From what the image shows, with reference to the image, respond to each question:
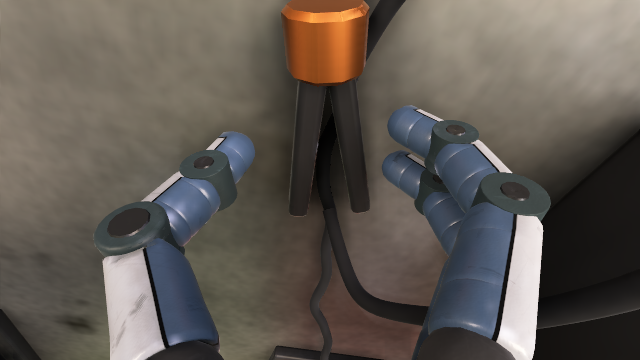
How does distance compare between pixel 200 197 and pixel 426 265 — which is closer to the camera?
pixel 200 197

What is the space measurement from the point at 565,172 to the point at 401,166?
0.355 feet

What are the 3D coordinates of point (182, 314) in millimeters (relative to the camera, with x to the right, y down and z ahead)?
(-27, 27, 60)

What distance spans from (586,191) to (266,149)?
0.541 ft

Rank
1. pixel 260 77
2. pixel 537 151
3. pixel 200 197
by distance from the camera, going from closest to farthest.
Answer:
1. pixel 200 197
2. pixel 260 77
3. pixel 537 151

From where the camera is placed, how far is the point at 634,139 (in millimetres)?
140

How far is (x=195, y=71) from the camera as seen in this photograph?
0.126 metres

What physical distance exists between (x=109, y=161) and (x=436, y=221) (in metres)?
0.161

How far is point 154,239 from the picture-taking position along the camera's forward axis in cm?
7.6

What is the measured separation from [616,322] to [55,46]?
0.854 feet

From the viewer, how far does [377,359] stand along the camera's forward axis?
323mm

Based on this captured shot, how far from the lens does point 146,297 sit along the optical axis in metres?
0.061

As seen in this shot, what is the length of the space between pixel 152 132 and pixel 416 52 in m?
0.125

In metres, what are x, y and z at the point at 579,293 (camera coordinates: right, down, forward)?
(0.062, 0.027, 0.072)

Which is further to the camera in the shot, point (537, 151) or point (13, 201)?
point (13, 201)

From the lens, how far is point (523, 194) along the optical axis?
0.226 ft

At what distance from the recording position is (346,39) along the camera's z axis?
0.089m

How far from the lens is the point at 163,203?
0.084 metres

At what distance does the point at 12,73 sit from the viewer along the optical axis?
12.7 centimetres

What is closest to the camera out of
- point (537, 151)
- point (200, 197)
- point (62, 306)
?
point (200, 197)

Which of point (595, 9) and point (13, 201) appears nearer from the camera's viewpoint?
point (595, 9)

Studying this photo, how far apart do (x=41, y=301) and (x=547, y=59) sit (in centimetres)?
38.2

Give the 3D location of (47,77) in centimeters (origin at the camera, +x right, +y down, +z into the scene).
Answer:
(-11.6, -4.4, 12.8)
